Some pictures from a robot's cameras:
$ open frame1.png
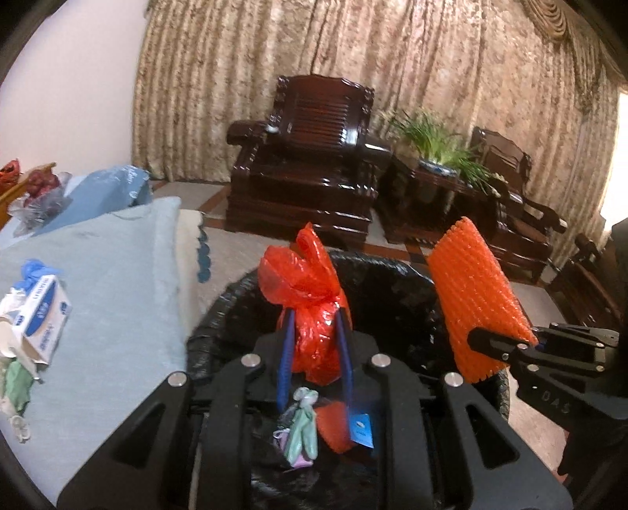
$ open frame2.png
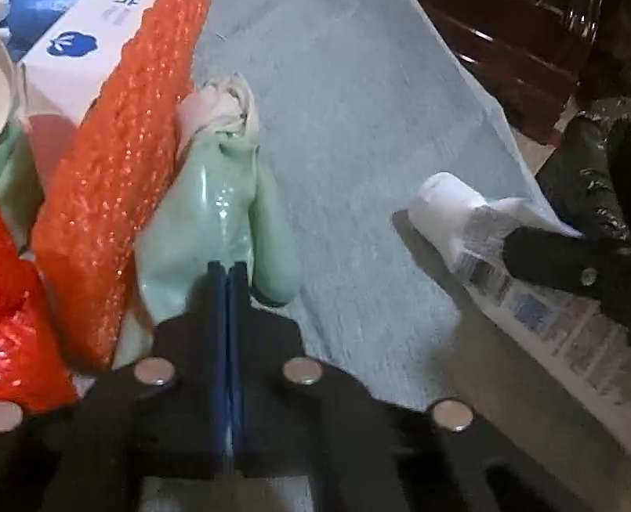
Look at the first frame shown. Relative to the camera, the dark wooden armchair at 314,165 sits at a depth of 4.9 feet.
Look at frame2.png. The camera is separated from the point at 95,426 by 0.2 feet.
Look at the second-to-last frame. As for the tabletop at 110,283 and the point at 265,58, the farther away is the point at 265,58.
